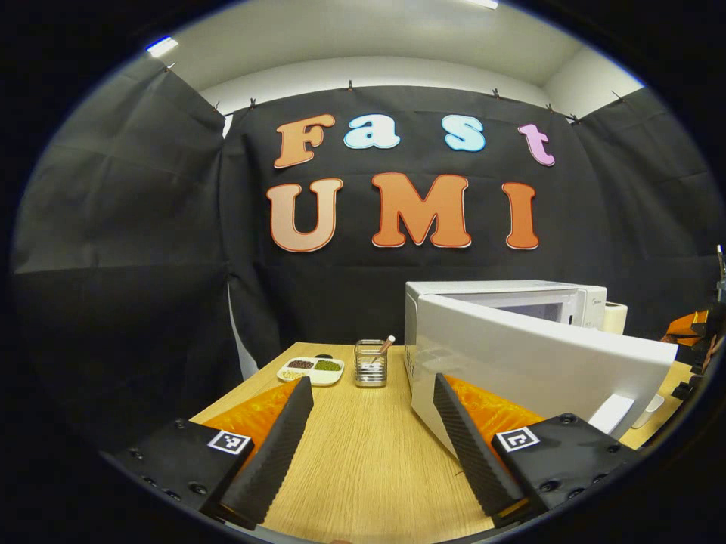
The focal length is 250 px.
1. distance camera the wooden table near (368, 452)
26.5 centimeters
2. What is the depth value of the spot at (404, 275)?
85.9 centimeters
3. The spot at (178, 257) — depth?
68.9 centimeters
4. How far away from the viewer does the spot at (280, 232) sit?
90.8 centimeters
